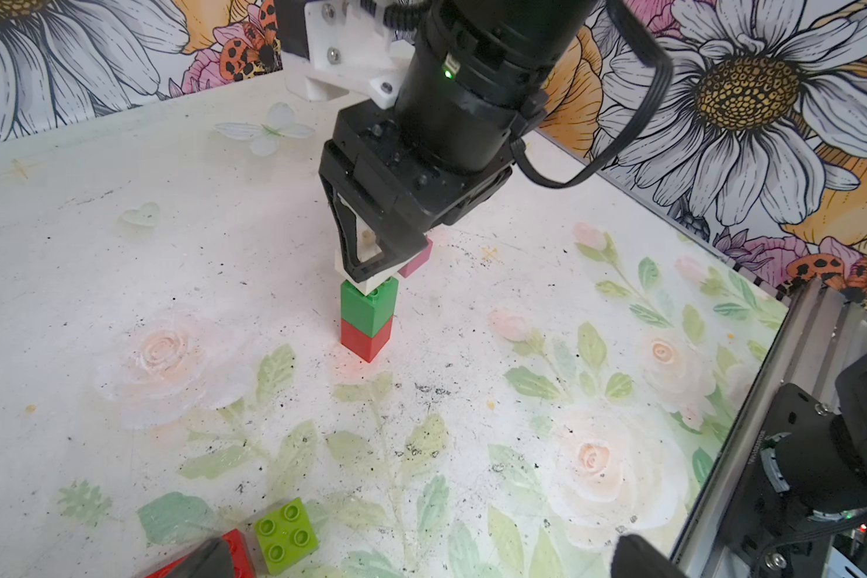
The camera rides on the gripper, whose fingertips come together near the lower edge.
Q1. Which of the dark green brick located at [366, 307] and the lime brick located at [286, 536] is closer to the fingertips?
A1. Relative to the fingertips, the closer of the lime brick located at [286, 536] and the dark green brick located at [366, 307] is the lime brick.

